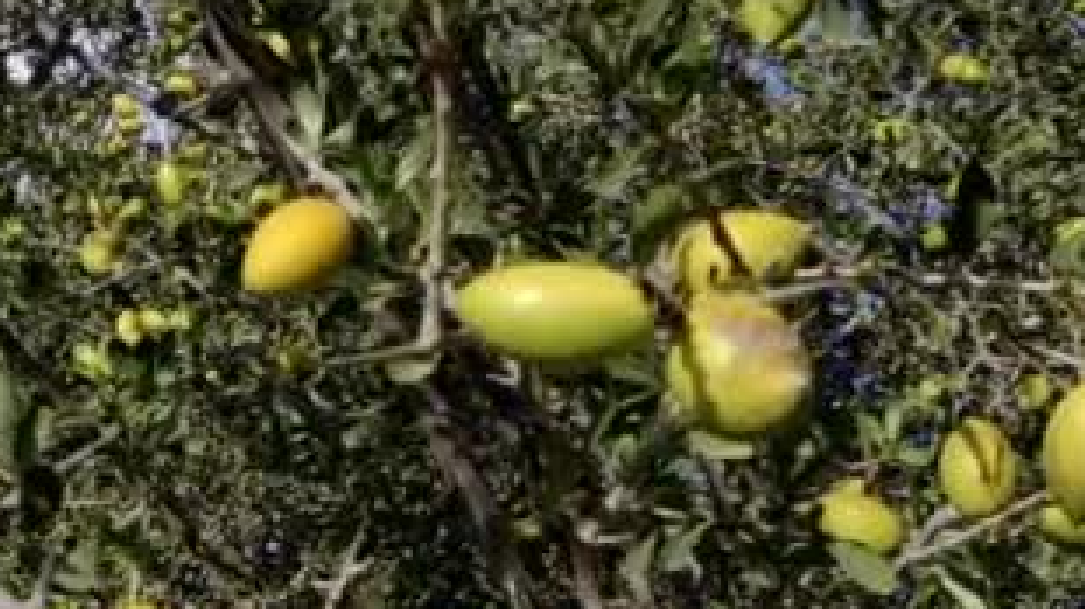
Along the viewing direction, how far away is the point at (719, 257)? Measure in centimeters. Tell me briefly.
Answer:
Roughly 54.7 centimetres from the viewpoint.
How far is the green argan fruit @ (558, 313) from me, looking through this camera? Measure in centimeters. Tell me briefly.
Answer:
51.1 centimetres.
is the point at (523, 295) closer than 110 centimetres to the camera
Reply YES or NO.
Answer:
YES
